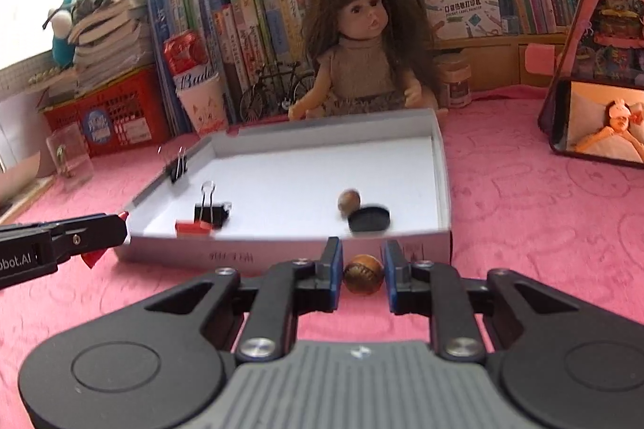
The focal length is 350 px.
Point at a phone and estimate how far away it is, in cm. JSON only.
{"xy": [632, 126], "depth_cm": 27.5}
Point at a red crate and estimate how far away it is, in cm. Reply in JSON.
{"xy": [121, 116], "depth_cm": 58.1}
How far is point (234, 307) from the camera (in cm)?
8.0
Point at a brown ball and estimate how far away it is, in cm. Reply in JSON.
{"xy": [349, 201], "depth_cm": 29.1}
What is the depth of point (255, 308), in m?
0.070
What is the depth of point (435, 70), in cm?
46.7
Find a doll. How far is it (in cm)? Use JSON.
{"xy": [367, 35], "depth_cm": 43.6}
